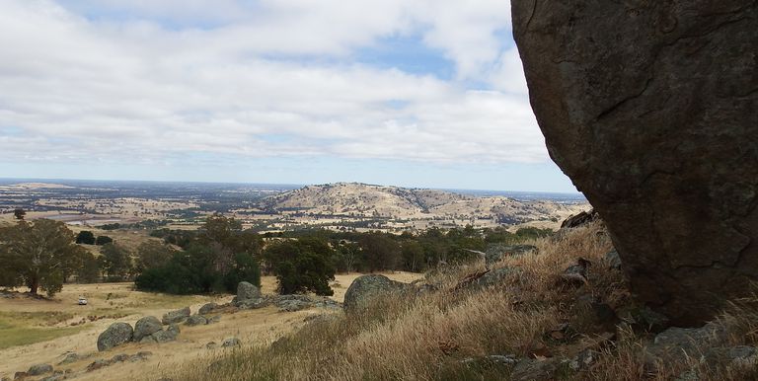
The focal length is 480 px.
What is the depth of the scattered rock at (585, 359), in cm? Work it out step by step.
Edge pixels: (570, 368), (597, 351)
Physical span ~ 26.5 cm
Apparent span = sqrt((597 - 570)**2 + (368 - 351)**2) = 32 px
Distance from the camera = focal length * physical span / apparent span = 480 * 26.5 / 32 = 397.5 cm
